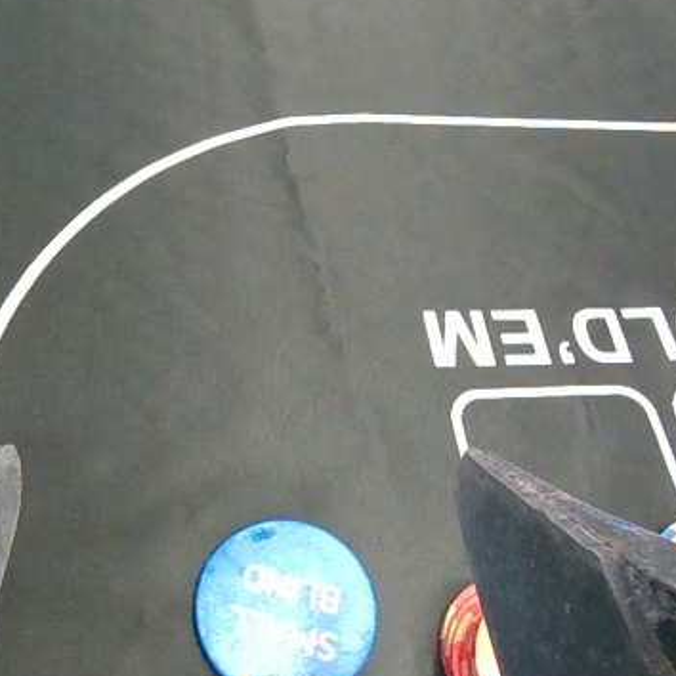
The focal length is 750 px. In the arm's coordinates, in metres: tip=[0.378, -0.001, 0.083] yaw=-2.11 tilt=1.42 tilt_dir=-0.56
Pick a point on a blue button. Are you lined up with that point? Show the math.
Blue button: at (285, 612)
Spot straight below the gripper: (213, 562)
Gap right in the picture ≈ 0.019 m
Gap up in the picture ≈ -0.013 m
Picture right, in the arm's axes = (cos(yaw), sin(yaw)) = (cos(-2.11), sin(-2.11)) = (-0.513, -0.858)
Picture up, in the arm's axes = (-sin(yaw), cos(yaw)) = (0.858, -0.513)
Move = gap right × picture right + gap up × picture up = 0.019 × (-0.513, -0.858) + (-0.013) × (0.858, -0.513) = (-0.021, -0.010) m
Goal = tip + move = (0.378, -0.001) + (-0.021, -0.010) = (0.357, -0.011) m
Length of the move = √((-0.021)² + (-0.010)²) = 0.023 m
Lined up (within 0.02 m)? 0.023 ≥ 0.02, so no
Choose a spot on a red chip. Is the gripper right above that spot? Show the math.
Red chip: at (468, 665)
Spot straight below the gripper: (213, 562)
Gap right in the picture ≈ 0.064 m
Gap up in the picture ≈ -0.028 m
Picture right, in the arm's axes = (cos(yaw), sin(yaw)) = (cos(-2.11), sin(-2.11)) = (-0.513, -0.858)
Picture up, in the arm's axes = (-sin(yaw), cos(yaw)) = (0.858, -0.513)
Move = gap right × picture right + gap up × picture up = 0.064 × (-0.513, -0.858) + (-0.028) × (0.858, -0.513) = (-0.057, -0.041) m
Goal = tip + move = (0.378, -0.001) + (-0.057, -0.041) = (0.321, -0.042) m
Length of the move = √((-0.057)² + (-0.041)²) = 0.070 m
Lined up (within 0.02 m)? 0.070 ≥ 0.02, so no
